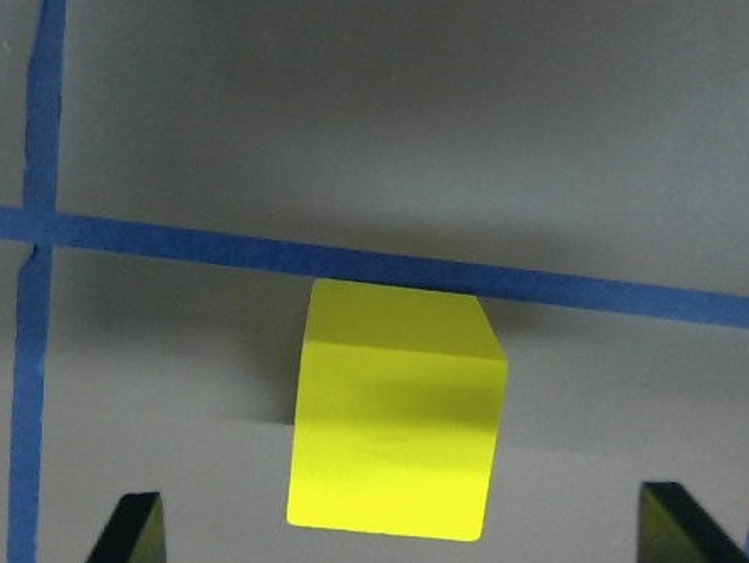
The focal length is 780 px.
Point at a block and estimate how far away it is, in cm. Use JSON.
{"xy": [403, 365], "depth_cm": 18.5}
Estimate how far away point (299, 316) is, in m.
0.235
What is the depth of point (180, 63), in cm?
21.9
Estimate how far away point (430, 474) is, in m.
0.190
